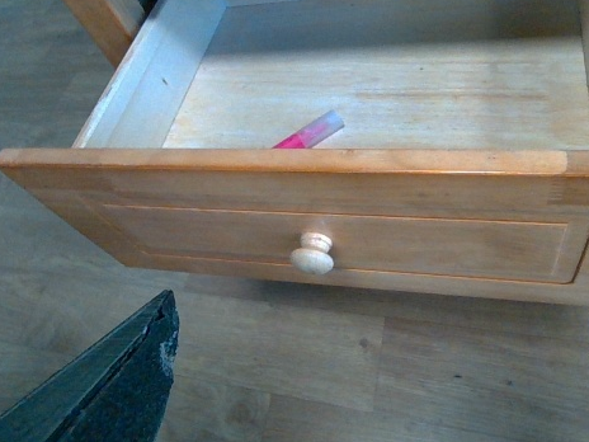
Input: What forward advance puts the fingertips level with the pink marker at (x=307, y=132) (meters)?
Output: 0.280 meters.
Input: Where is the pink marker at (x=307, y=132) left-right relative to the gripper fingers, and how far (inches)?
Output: 1.1 inches to the left.
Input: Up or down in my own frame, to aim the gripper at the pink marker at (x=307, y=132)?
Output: Down.
